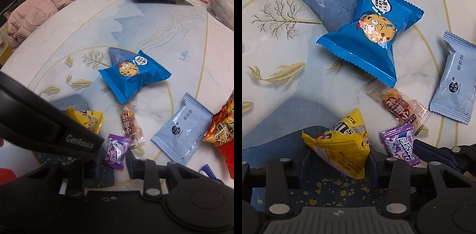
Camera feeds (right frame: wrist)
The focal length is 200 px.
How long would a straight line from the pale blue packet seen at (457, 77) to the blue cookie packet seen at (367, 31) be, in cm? 10.7
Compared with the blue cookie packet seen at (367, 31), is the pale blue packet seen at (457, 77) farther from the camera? yes
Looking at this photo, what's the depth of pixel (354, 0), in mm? 174
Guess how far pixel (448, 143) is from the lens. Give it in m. 0.202
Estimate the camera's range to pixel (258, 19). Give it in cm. 15.3
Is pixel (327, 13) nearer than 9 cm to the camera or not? no
